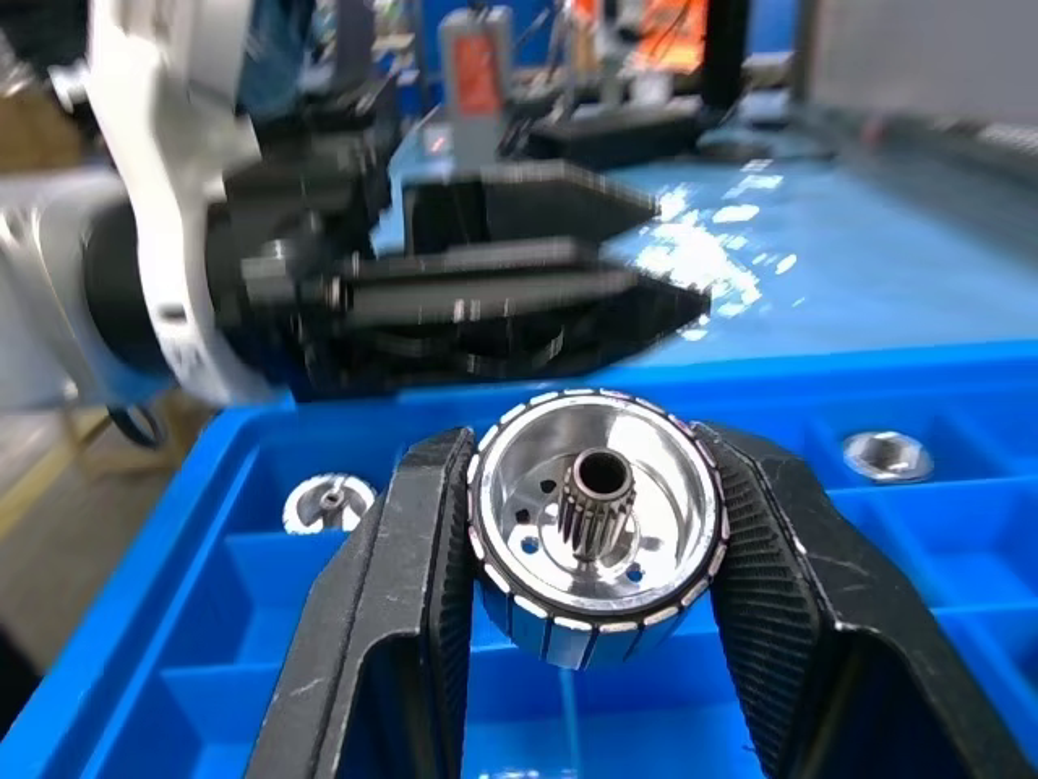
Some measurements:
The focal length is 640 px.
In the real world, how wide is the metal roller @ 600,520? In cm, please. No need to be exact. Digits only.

3

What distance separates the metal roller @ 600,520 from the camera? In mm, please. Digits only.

78

